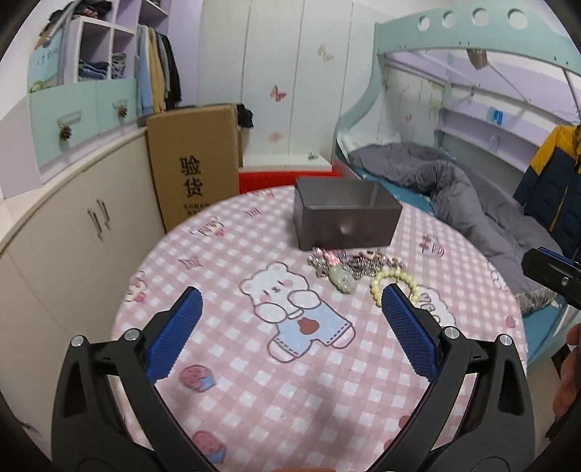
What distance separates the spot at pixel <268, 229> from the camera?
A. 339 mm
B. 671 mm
A
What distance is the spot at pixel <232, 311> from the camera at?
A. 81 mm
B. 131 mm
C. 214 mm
C
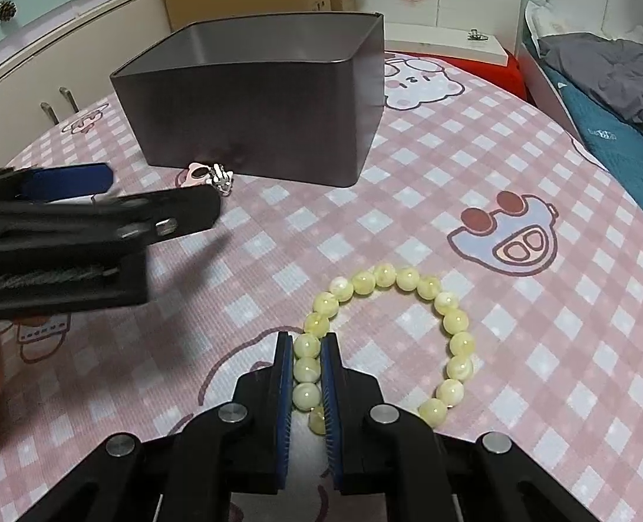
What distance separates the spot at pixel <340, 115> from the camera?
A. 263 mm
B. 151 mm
B
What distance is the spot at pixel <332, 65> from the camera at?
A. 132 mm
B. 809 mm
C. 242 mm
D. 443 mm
A
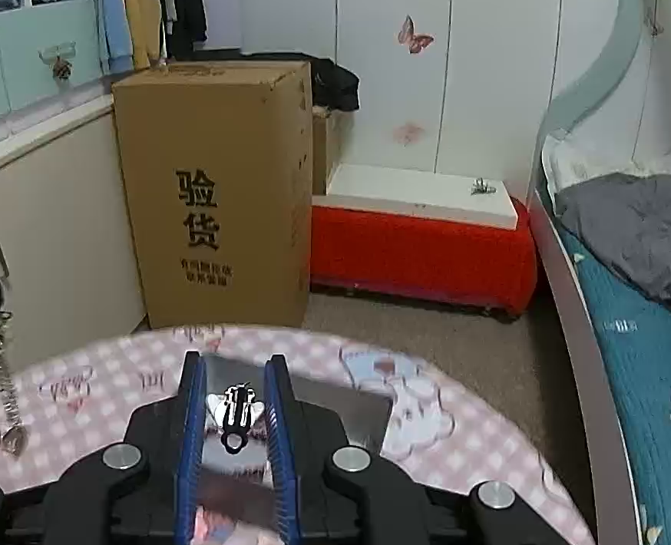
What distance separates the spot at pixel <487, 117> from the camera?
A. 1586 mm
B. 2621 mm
A
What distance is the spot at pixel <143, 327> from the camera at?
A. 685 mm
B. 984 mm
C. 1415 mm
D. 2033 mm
C
